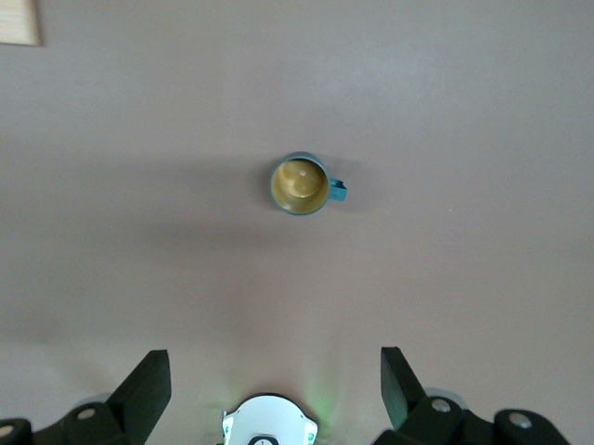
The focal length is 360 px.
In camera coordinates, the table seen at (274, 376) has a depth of 68.8 cm.
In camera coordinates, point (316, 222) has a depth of 59.6 cm.
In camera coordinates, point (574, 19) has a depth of 49.0 cm.
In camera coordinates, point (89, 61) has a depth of 53.9 cm.
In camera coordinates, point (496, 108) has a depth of 52.9 cm.
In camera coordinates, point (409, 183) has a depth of 56.7 cm.
